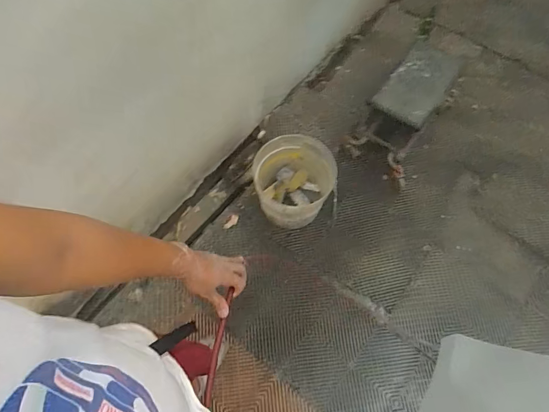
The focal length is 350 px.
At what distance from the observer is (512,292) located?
138.4cm

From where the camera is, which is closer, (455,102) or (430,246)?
(430,246)

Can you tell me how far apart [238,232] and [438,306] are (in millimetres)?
868

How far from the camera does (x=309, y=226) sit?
1550 mm

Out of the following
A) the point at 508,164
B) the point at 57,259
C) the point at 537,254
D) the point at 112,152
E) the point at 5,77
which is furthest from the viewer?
the point at 508,164

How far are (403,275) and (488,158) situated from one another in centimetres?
75.2

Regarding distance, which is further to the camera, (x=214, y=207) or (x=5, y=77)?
(x=214, y=207)

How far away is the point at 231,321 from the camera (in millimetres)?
1382

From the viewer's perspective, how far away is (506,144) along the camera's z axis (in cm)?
170.0

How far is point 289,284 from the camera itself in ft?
4.812

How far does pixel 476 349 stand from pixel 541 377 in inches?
8.59

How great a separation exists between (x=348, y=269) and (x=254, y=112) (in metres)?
0.824

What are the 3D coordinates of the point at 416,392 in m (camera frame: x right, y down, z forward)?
(0.520, 0.683, 1.263)

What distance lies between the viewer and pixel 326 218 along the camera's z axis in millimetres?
1552

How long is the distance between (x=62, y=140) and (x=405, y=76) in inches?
48.26

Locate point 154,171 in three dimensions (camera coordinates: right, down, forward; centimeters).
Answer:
(-42.2, -12.0, 126.6)

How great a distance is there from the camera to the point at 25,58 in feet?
2.502

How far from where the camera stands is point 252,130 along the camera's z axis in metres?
1.741

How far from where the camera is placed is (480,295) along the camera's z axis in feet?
4.482

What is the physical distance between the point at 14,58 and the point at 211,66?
0.686 metres

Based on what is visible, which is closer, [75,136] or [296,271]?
[75,136]

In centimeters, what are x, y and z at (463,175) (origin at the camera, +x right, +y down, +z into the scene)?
(89.8, -14.3, 162.4)

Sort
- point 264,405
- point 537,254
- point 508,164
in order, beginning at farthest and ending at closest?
point 508,164
point 537,254
point 264,405
